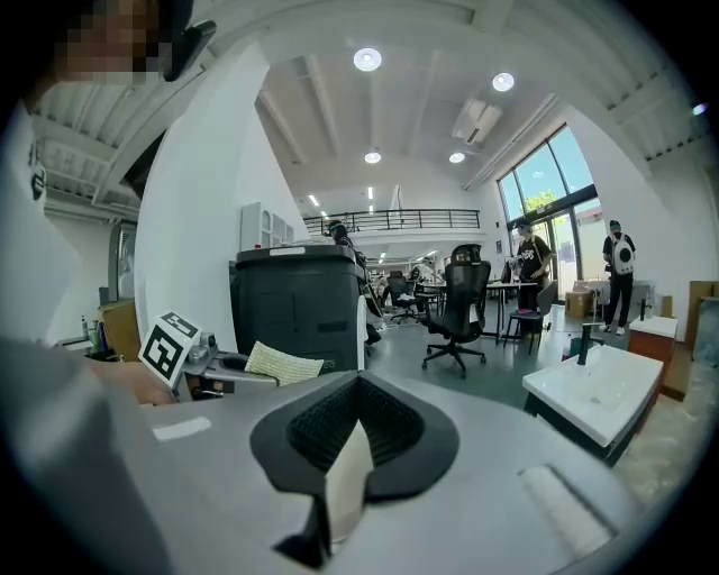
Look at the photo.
[request] Find the distance between pixel (364, 166) and pixel (404, 307). (Unit: cm) Just the number.
[reply] 478
[request] i need the depth for pixel (283, 155)
(Unit: cm) Just the number.
[reply] 438
[request] Pixel (404, 307) or pixel (387, 253), farther from camera?
[reply] pixel (387, 253)
[request] Compared with pixel (349, 384), is pixel (364, 166) farther from the camera? (yes/no)
[reply] yes
[request] how far apart pixel (387, 253) and pixel (349, 384)
(Unit: cm) Just the number.
[reply] 597
